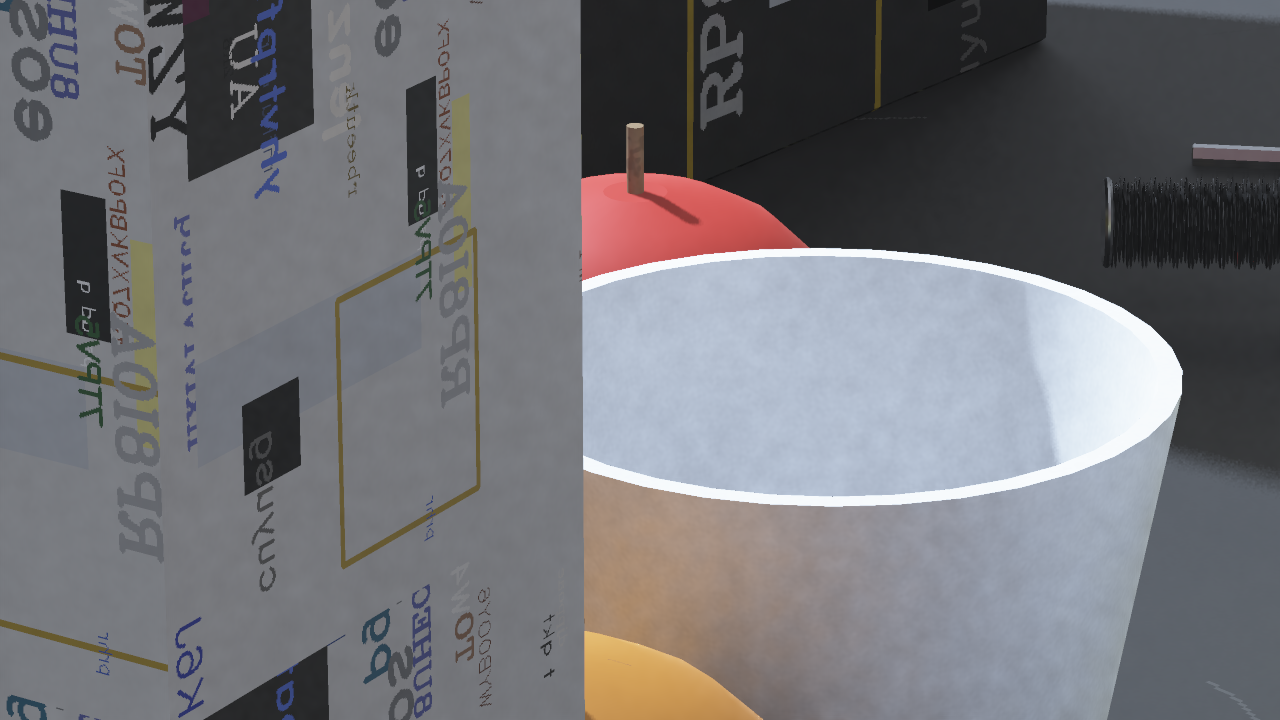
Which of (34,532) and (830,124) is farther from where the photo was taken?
(830,124)

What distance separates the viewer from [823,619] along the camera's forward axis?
635mm

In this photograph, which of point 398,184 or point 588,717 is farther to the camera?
point 588,717

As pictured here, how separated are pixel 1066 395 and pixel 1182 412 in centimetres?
17.0

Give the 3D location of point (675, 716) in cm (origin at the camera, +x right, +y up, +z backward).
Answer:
(0.4, -4.0, -59.5)

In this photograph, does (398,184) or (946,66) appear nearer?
(398,184)

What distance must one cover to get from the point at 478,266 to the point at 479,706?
0.043 meters

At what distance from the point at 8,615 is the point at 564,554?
0.065m

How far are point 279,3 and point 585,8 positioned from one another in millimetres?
479

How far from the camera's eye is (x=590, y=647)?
0.607 meters

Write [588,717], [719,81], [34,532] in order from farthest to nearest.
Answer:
[719,81] → [588,717] → [34,532]

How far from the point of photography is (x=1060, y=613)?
2.124 feet

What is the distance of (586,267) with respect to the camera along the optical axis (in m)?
0.764

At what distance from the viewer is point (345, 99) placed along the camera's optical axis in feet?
1.508

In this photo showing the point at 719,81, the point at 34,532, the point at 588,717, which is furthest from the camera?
the point at 719,81

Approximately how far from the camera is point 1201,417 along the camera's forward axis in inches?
33.79

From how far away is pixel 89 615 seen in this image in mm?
456

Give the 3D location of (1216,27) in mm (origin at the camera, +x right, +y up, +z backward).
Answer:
(114, 66, -1052)

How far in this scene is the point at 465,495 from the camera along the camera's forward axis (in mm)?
489

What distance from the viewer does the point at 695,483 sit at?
0.709 m

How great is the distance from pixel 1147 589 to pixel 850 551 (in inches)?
6.76

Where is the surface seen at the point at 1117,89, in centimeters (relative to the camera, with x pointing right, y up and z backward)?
(9.1, 5.1, -101.6)

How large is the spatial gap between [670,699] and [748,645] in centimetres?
4.2
